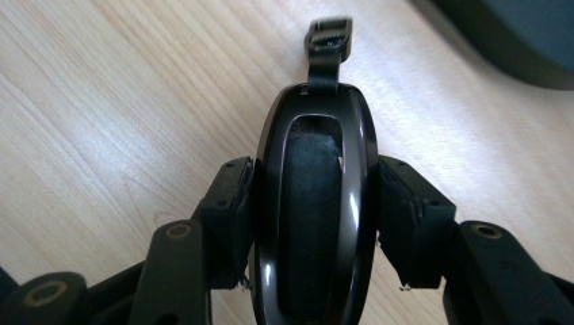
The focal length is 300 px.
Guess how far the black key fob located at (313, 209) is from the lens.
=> approximately 89 millimetres
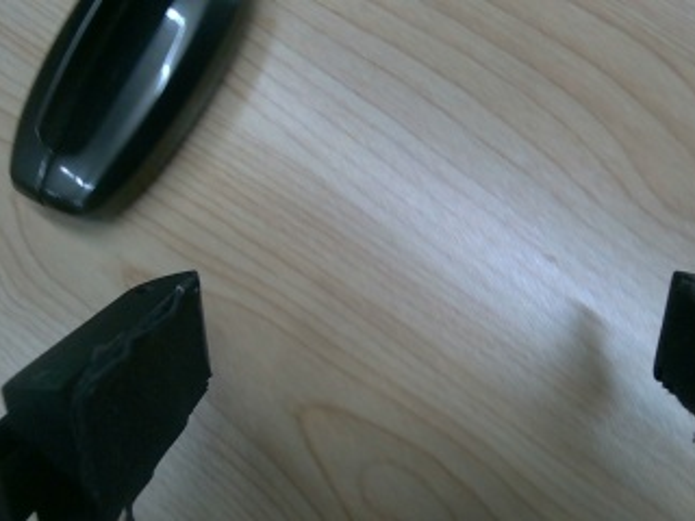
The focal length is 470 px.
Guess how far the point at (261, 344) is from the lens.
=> approximately 119 millimetres
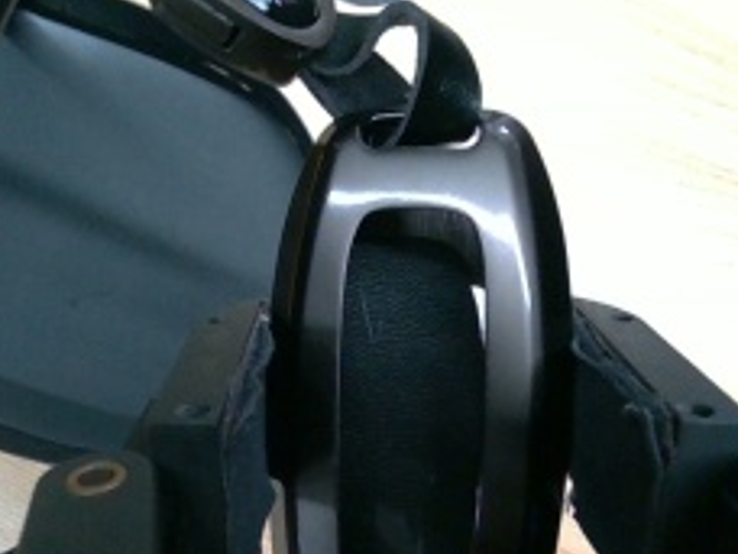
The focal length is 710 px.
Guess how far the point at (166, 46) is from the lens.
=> approximately 261 millimetres
